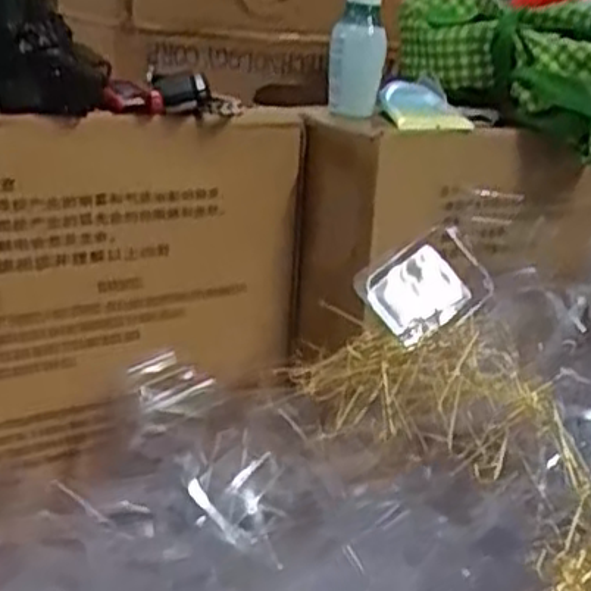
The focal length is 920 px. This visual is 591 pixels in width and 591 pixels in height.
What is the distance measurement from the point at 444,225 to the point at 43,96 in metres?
0.28

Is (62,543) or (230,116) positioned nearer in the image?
(62,543)

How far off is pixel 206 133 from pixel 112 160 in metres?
0.07

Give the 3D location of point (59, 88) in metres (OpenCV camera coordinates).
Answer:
(-0.132, -0.115, 0.534)

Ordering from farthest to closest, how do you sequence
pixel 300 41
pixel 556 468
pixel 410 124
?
pixel 300 41
pixel 410 124
pixel 556 468

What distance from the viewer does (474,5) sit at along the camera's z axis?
0.75 metres

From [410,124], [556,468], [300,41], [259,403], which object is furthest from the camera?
[300,41]

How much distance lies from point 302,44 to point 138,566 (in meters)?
0.50

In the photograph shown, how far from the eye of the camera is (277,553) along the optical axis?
57.2 cm

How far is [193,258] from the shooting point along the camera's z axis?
625mm

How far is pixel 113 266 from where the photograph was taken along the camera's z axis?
1.942ft

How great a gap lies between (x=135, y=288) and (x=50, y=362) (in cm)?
7.2

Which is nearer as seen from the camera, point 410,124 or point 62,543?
point 62,543

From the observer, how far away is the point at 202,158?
609mm

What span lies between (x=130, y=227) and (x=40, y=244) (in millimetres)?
60

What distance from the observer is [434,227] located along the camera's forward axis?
652 mm

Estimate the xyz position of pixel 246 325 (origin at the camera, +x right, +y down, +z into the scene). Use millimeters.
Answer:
(-35, 22, 661)

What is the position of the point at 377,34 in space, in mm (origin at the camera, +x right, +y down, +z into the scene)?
(59, -185, 669)

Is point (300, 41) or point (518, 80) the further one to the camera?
point (300, 41)

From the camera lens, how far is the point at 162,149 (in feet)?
1.92

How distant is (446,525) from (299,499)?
0.306ft

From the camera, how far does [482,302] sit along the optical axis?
606mm

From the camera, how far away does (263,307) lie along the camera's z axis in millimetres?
664
